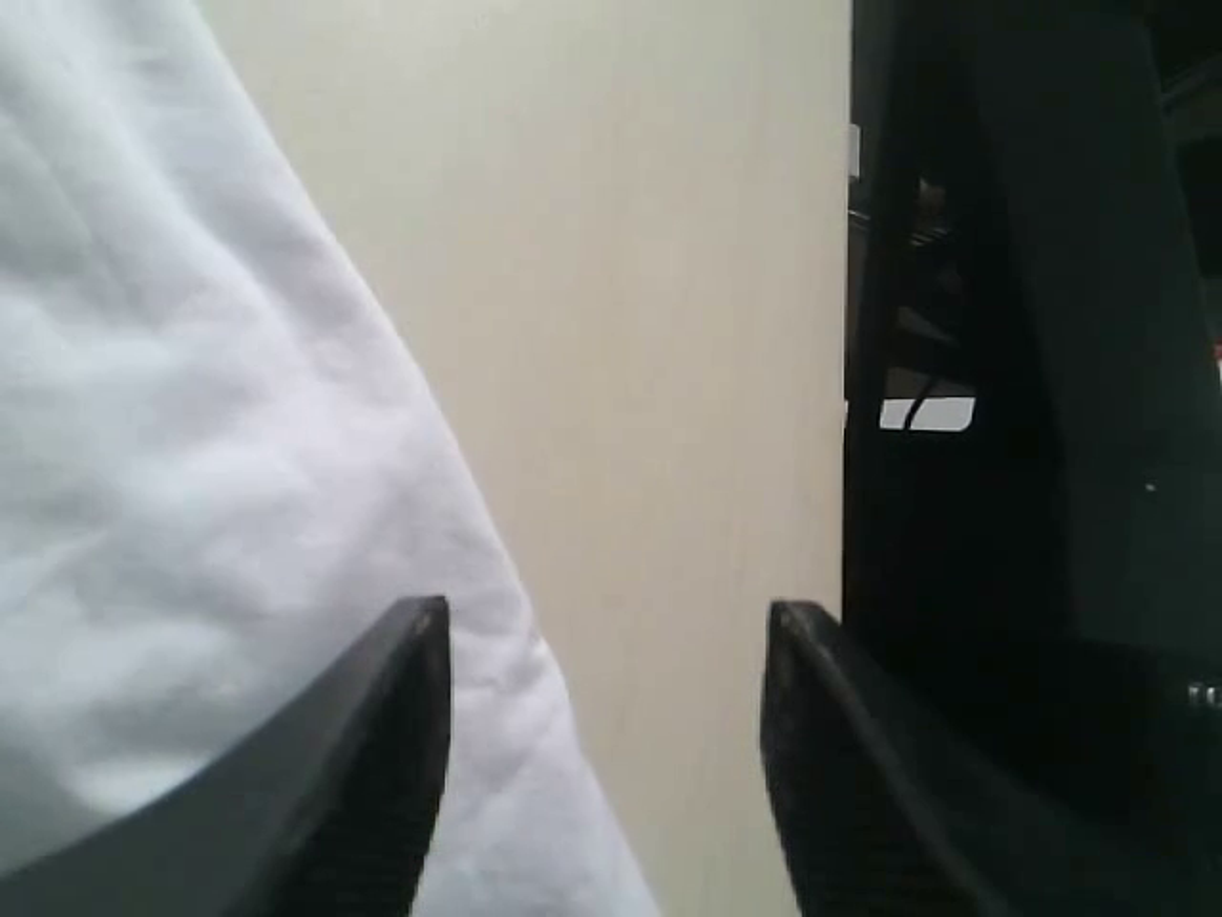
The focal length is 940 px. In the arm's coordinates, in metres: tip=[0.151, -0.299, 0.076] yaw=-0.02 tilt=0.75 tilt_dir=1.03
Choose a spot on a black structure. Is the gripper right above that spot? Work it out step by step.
Black structure: pixel (1033, 478)
Going straight down, the gripper lands at: (437, 671)
Gap right in the picture ≈ 0.273 m
Gap up in the picture ≈ 0.082 m
Picture right, in the arm's axes = (cos(yaw), sin(yaw)) = (cos(-0.02), sin(-0.02)) = (1.000, -0.020)
Picture up, in the arm's axes = (-sin(yaw), cos(yaw)) = (0.020, 1.000)
Move = gap right × picture right + gap up × picture up = 0.273 × (1.000, -0.020) + 0.082 × (0.020, 1.000) = (0.275, 0.077) m
Goal = tip + move = (0.151, -0.299) + (0.275, 0.077) = (0.426, -0.222) m
Length of the move = √(0.275² + 0.077²) = 0.286 m
Lined up (within 0.02 m)? 0.286 ≥ 0.02, so no
